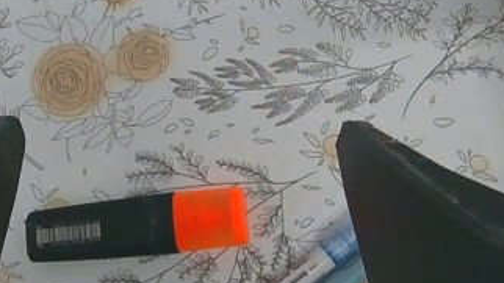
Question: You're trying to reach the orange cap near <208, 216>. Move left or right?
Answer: right

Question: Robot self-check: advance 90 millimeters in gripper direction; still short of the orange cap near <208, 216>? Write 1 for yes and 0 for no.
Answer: 0

